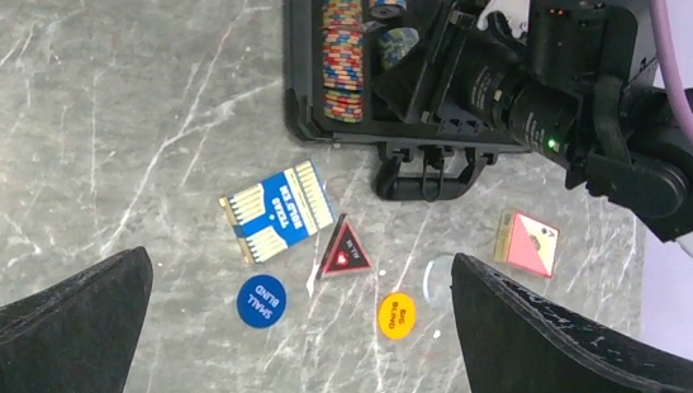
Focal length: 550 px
Distance from the surface at (96, 52) to the surface at (5, 380)? Give it in cm. Roughly is fine. Tell me briefly.
They're about 41 cm apart.
Not the pixel distance, the real one: how far is the surface at (390, 256) from the surface at (355, 189)? Give it in cm. Roughly is fine. Tell me briefly.
About 8 cm, straight-line.
Compute the depth of the surface at (247, 190) in camera coordinates. Give it in cm. Roughly is fine. Tell me briefly.
Maybe 48 cm.
The surface at (96, 52) and the surface at (355, 189): which of them is farther from the lens? Tell me briefly.
The surface at (355, 189) is the farther one.
For this image, determine the depth of the surface at (5, 380). Give it in cm. Roughly is fine. Tell me briefly.
8 cm or so.
Need depth of the surface at (142, 389) from the camera. Give it in cm. Roughly is fine. Tell me briefly.
About 44 cm from the camera.
The surface at (390, 256) closer than 40 cm to the lens? Yes or no?
No.
